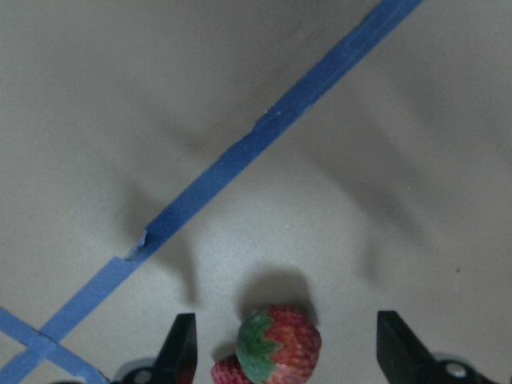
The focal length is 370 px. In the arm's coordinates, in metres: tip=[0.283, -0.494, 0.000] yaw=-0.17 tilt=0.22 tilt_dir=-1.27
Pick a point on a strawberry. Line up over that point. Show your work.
Strawberry: pixel (280, 343)
Spot straight below the gripper: (285, 327)
Gap right in the image ≈ -0.005 m
Gap up in the image ≈ 0.007 m, ignoring height (the point only appears below the landing spot because of the viewpoint)
Image right, in the arm's axes = (cos(yaw), sin(yaw)) = (cos(-0.17), sin(-0.17)) = (0.986, -0.169)
Image up, in the arm's axes = (-sin(yaw), cos(yaw)) = (0.169, 0.986)
Move = gap right × image right + gap up × image up = -0.005 × (0.986, -0.169) + 0.007 × (0.169, 0.986) = (-0.004, 0.008) m
New position = tip + move = (0.283, -0.494) + (-0.004, 0.008) = (0.279, -0.486) m
Length of the move = √((-0.004)² + 0.008²) = 0.009 m
Lined up before moving (within 0.02 m)? 0.009 < 0.02, so yes
